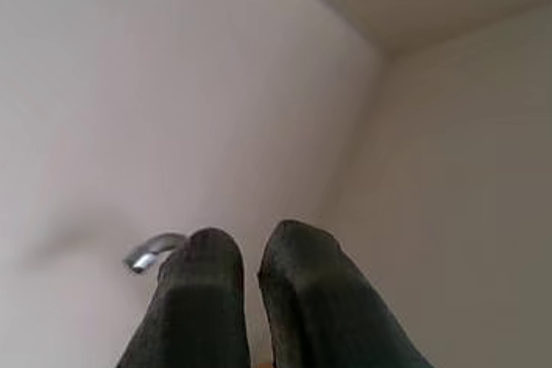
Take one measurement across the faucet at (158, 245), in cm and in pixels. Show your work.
Physical size ≈ 5.8 cm
Edges: (128, 267), (176, 234)
Size in pixels = √((176 - 128)² + (267 - 234)²) = 58 px
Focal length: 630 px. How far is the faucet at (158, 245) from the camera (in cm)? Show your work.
Distance from the camera = focal length × physical size / size in pixels = 630 × 5.8 / 58 = 63.0 cm
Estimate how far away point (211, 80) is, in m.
0.834
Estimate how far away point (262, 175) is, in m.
0.859
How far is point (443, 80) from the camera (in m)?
0.831
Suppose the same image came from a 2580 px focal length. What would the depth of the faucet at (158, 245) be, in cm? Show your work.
Distance from the camera = focal length × physical size / size in pixels = 2580 × 5.8 / 58 = 258.0 cm
